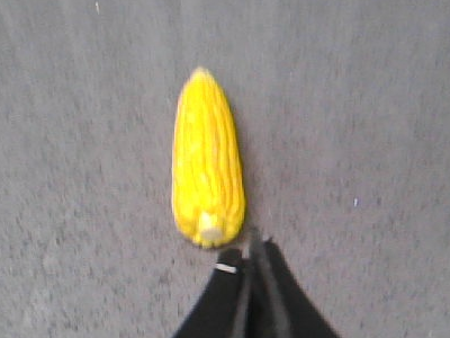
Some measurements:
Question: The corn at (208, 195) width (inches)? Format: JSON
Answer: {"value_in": 1.9}

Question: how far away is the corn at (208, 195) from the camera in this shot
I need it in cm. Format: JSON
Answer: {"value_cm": 36.2}

